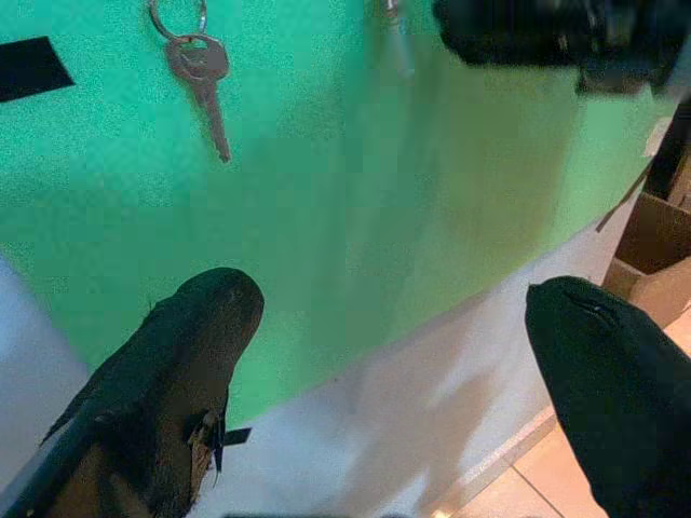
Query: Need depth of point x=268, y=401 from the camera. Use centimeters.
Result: Somewhere near 33.3 centimeters.
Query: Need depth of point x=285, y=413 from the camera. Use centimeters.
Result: Somewhere near 35.5 centimeters.
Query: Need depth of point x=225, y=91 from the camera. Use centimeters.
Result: Somewhere near 19.7 centimeters.
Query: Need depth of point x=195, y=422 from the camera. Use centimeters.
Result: Somewhere near 7.0 centimeters.
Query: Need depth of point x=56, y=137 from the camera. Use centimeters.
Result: Somewhere near 17.0 centimeters.
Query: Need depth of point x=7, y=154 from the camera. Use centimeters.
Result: Somewhere near 16.5 centimeters.
